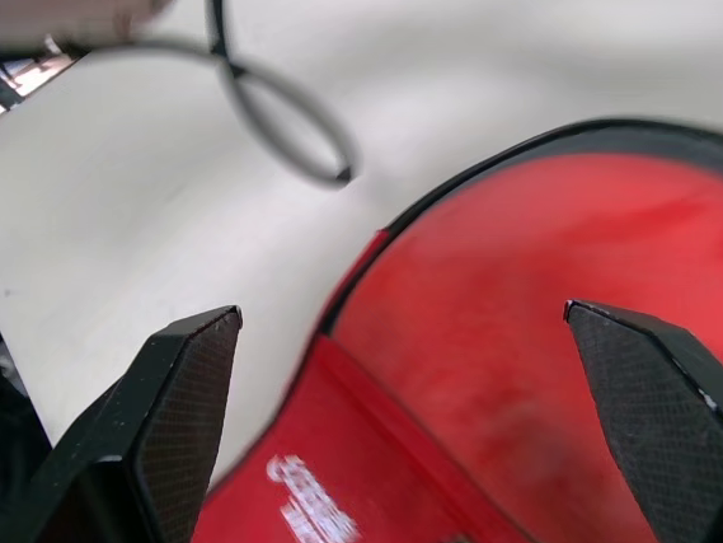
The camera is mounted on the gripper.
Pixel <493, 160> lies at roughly nine inches from the camera.
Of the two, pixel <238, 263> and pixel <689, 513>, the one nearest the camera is pixel <689, 513>.
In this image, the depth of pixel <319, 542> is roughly six inches.
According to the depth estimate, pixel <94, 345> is ten inches from the camera.
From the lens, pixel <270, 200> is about eleven inches away.
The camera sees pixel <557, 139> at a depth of nine inches.
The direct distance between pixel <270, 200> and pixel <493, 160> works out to five inches.
